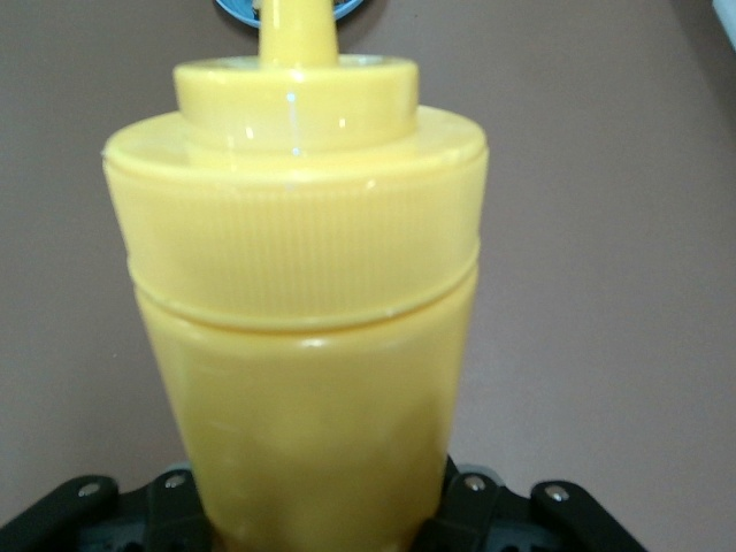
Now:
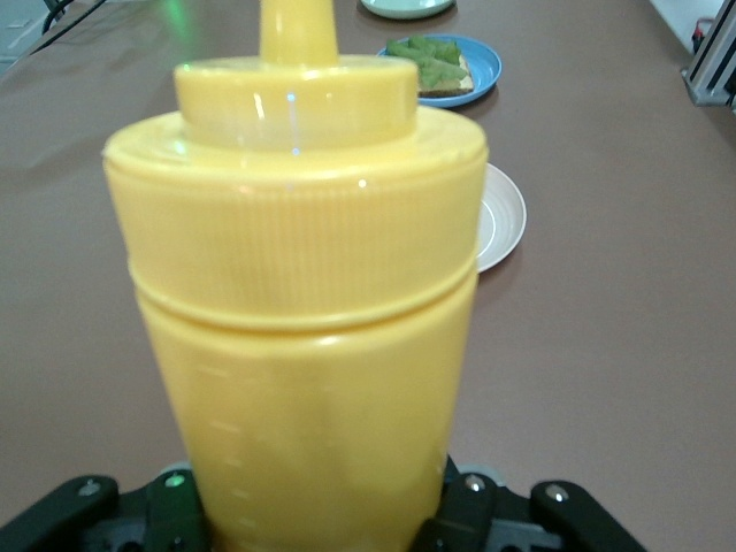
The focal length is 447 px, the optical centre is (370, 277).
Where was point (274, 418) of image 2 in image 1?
moved
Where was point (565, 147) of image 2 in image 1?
[477, 75]
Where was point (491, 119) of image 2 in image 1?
[380, 37]
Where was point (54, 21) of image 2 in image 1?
out of view
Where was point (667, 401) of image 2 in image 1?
[588, 437]
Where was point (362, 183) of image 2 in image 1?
moved
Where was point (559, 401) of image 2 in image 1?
[475, 457]
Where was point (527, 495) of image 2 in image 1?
on the gripper
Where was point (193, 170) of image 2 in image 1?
on the gripper
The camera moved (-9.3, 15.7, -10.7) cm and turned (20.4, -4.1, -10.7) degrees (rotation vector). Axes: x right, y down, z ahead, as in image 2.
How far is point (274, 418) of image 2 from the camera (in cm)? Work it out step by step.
Same point in image 1: it moved, so can't triangulate
Depth ≈ 8.8 cm
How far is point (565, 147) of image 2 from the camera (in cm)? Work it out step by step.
Same point in image 1: (477, 75)
Lens distortion: small
With the camera's turn undone = (477, 75) rotated by (-20.4, 4.1, 10.7) degrees = (521, 268)
Disparity in y = 268 - 147 = 121 px
Pixels from centre = 268 - 277 = -9 px
Depth = (focal length · move down - pixels from centre · move ahead) / disparity = (447 · 15.7 - (-9) · (-10.7)) / 121 = (7017.9 - 96.3) / 121 = 6921.6 / 121 = 57.2 cm
